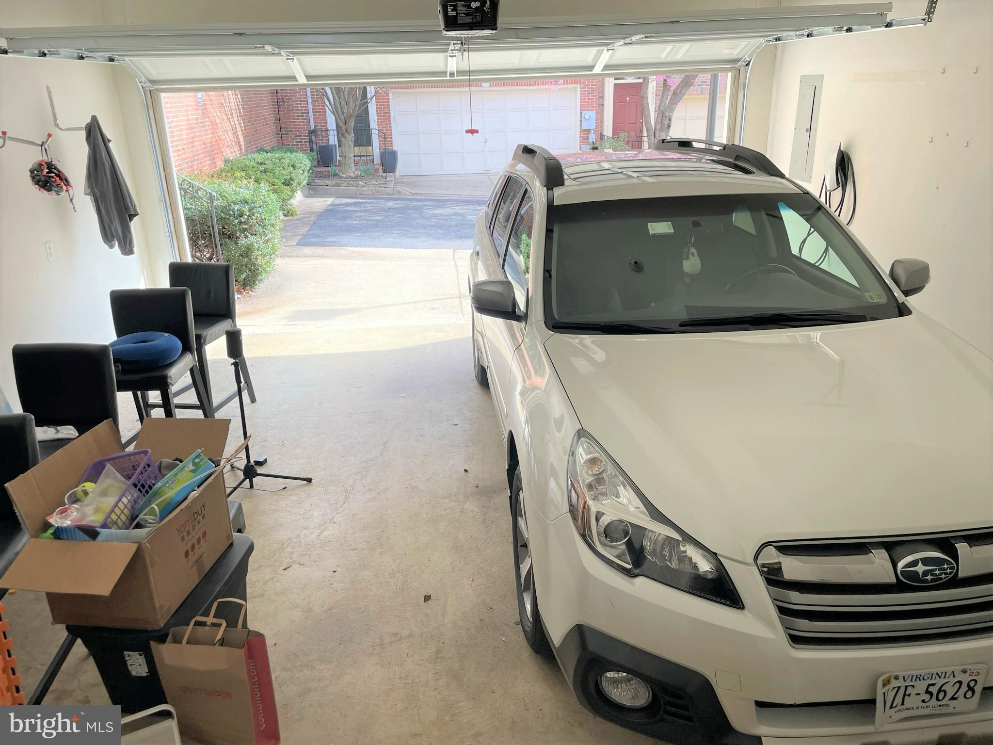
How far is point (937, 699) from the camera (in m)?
1.865
